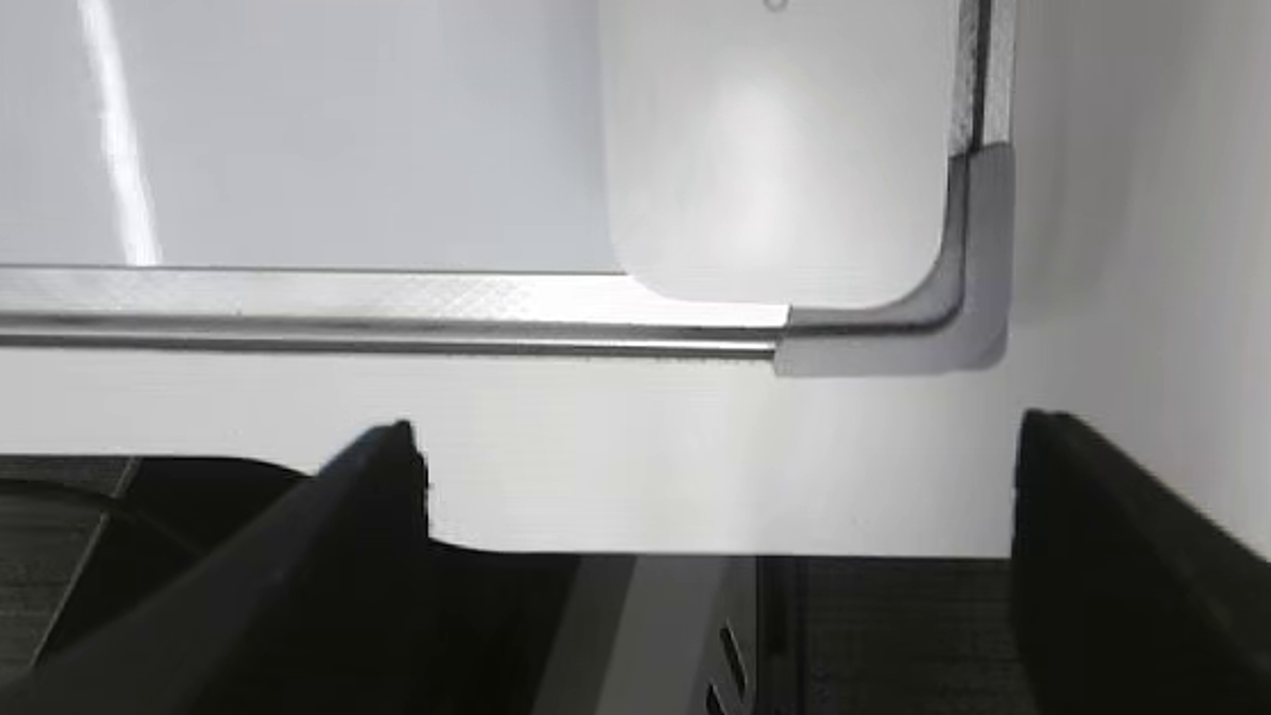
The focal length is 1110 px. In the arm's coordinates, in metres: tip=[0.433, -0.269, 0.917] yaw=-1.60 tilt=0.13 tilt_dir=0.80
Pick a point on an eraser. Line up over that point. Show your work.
Eraser: at (768, 5)
Spot straight below the gripper: (753, 216)
Gap right in the image ~ 0.003 m
Gap up in the image ~ 0.039 m
Image right, in the arm's axes = (cos(yaw), sin(yaw)) = (cos(-1.60), sin(-1.60)) = (-0.029, -1.000)
Image up, in the arm's axes = (-sin(yaw), cos(yaw)) = (1.000, -0.029)
Move = gap right * image right + gap up * image up = 0.003 * (-0.029, -1.000) + 0.039 * (1.000, -0.029) = (0.039, -0.004) m
Goal = tip + move = (0.433, -0.269) + (0.039, -0.004) = (0.472, -0.273) m
Length of the move = sqrt(0.039**2 + (-0.004)**2) = 0.039 m
Lined up to begin with (within 0.02 m)? 0.039 >= 0.02, so no
